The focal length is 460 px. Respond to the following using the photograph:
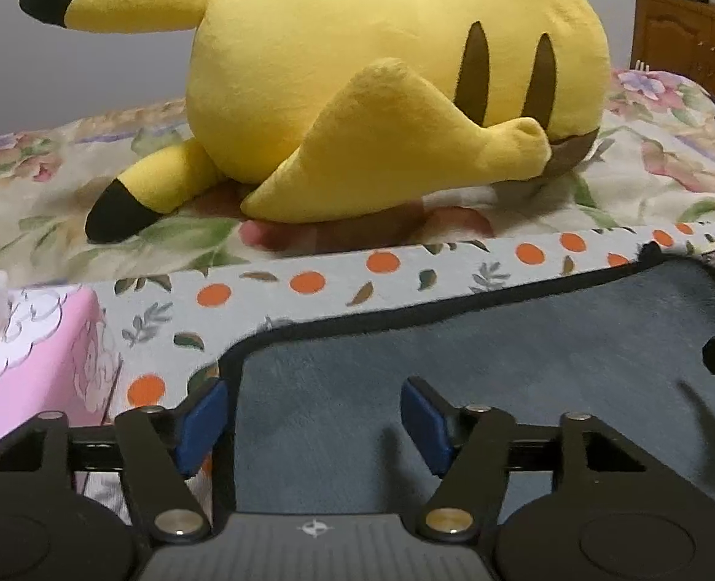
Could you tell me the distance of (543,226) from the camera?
1.241 ft

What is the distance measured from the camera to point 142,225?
1.193 ft

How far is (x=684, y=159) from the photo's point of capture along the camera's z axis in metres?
0.48

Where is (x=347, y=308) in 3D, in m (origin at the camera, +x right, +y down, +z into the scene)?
(-0.005, 0.010, 0.257)

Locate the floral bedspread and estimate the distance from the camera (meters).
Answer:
(6,200), 0.401 meters

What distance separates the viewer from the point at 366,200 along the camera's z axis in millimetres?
304

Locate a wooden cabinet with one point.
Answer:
[712,46]

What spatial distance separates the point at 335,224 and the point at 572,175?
0.860ft

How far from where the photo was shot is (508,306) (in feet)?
0.80

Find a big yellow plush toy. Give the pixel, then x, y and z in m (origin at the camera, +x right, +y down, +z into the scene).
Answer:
(375, 83), at (0.011, -0.111, 0.230)

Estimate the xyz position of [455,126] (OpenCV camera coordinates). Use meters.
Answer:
(0.062, -0.101, 0.268)

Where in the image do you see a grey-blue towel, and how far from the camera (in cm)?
[497,378], 20.3 cm

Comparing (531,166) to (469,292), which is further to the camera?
(531,166)

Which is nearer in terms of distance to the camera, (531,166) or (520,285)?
(520,285)

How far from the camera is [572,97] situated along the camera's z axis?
33.2 centimetres

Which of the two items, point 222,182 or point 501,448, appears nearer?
point 501,448

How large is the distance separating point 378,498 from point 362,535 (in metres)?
0.11

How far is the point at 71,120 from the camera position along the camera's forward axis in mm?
1204

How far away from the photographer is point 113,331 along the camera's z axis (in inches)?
9.50

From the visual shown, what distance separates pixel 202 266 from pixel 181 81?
1186 millimetres

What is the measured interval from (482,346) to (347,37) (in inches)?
8.70
